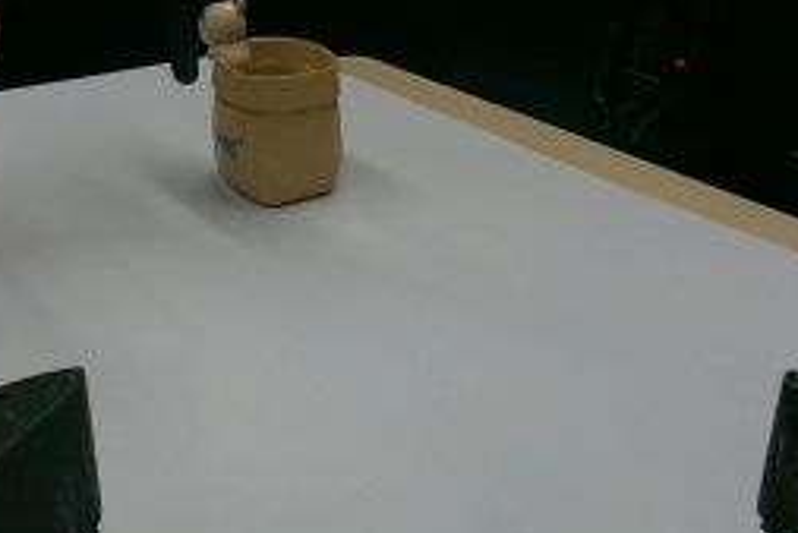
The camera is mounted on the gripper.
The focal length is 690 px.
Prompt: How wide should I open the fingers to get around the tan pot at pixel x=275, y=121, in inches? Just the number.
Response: 2.8

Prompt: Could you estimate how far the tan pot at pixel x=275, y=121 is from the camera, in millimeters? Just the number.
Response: 376

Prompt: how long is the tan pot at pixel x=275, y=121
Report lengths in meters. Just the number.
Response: 0.104

